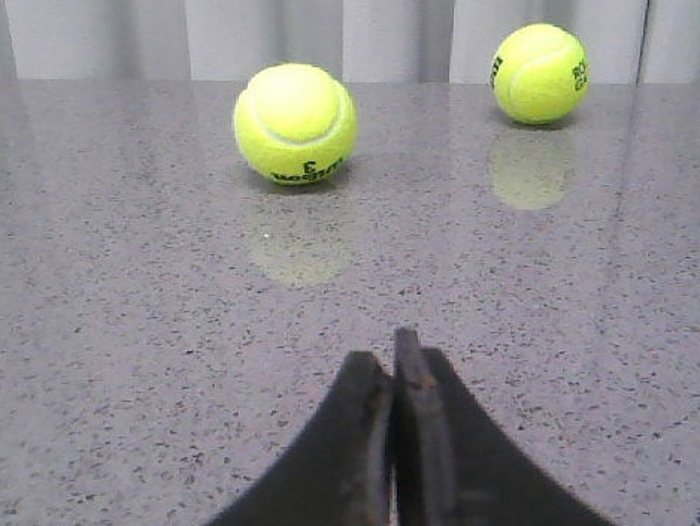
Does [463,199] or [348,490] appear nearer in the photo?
[348,490]

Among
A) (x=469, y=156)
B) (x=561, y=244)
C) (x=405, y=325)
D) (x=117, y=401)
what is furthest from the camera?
(x=469, y=156)

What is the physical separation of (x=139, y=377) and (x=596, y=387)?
0.157m

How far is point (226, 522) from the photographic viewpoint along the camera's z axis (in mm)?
73

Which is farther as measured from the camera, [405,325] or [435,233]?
[435,233]

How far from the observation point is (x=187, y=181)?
43.2cm

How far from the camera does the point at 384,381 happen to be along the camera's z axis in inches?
4.26

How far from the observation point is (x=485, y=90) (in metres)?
0.608

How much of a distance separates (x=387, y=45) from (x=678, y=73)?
252 millimetres

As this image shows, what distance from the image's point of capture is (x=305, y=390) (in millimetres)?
250

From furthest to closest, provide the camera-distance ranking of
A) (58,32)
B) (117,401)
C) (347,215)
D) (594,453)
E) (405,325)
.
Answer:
(58,32) → (347,215) → (405,325) → (117,401) → (594,453)

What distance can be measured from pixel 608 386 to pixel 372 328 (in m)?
0.089

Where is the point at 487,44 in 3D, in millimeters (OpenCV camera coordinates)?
(118, -188, 617)

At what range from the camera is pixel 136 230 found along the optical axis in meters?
0.372

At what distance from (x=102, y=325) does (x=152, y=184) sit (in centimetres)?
15.4

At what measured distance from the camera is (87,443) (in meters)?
0.233

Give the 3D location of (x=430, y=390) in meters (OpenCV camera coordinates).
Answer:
(0.011, 0.017, 0.101)

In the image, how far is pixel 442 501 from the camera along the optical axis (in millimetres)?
79

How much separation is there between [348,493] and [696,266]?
287 mm

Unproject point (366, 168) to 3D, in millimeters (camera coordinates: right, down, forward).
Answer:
(10, -58, 445)

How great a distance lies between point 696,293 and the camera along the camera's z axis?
0.297m

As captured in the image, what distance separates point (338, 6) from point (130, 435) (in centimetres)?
47.3

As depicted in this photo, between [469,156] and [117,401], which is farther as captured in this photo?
[469,156]
